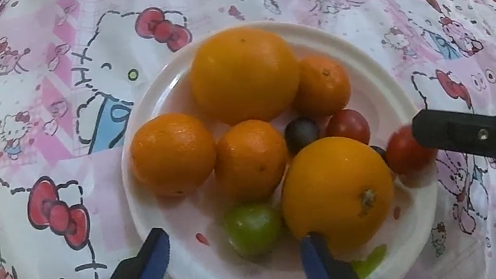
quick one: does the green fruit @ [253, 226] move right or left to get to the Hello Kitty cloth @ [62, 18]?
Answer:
left
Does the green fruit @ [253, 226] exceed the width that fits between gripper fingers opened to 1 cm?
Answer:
yep
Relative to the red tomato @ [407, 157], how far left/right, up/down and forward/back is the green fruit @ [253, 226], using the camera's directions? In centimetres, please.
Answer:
left 8.9 cm / down 3.5 cm / back 0.0 cm
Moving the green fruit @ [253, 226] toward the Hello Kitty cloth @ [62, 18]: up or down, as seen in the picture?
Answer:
up
